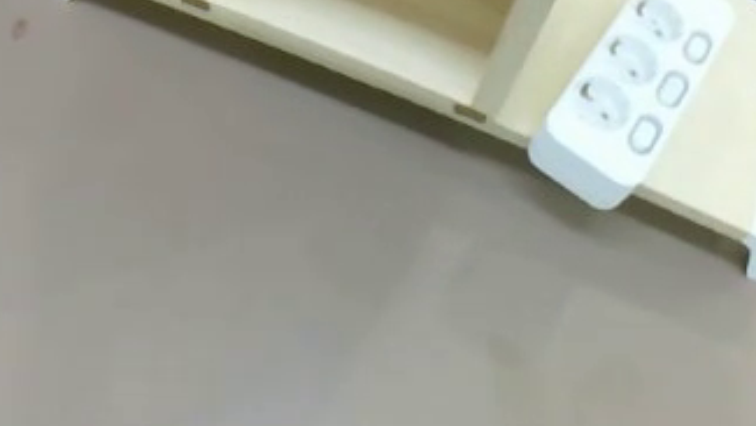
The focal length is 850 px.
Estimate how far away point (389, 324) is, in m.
0.528
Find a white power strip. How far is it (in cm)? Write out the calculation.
Pixel: (601, 138)
Opposite edges: (593, 49), (684, 110)
Apparent span = sqrt((684 - 593)^2 + (110 - 49)^2) = 110 px
True span: about 6.9 cm
Distance = focal length * true span / apparent span = 850 * 6.9 / 110 = 53.3 cm
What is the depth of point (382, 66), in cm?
50.9
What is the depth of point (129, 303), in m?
0.501
